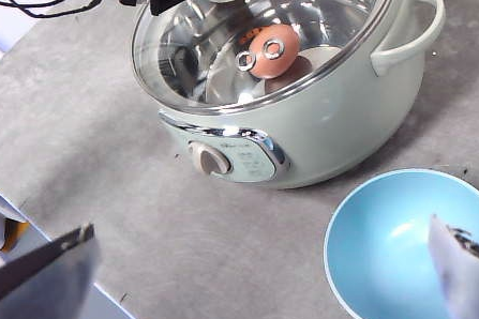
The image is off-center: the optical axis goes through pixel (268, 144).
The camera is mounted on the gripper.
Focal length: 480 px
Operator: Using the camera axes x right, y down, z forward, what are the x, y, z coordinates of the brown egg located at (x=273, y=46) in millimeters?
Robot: 4, -86, 424
